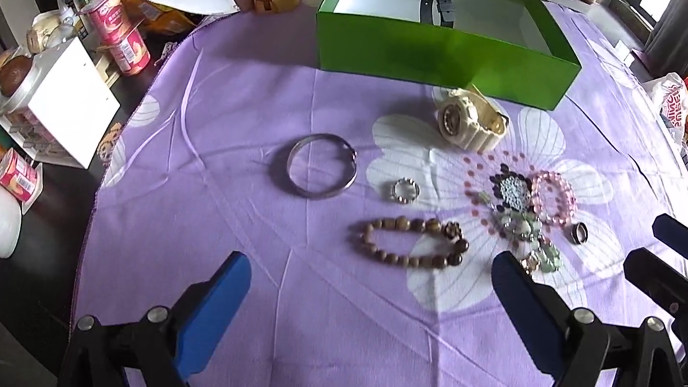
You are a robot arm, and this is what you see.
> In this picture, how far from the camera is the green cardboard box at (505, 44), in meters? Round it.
0.24 m.
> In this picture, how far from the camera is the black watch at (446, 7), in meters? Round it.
0.30 m.
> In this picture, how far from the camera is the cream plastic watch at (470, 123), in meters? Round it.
0.23 m.
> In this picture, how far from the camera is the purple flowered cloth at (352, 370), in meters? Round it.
0.16 m.
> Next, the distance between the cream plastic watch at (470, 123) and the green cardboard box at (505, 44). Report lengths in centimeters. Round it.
9 cm.
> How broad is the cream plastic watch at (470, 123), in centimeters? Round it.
6 cm.
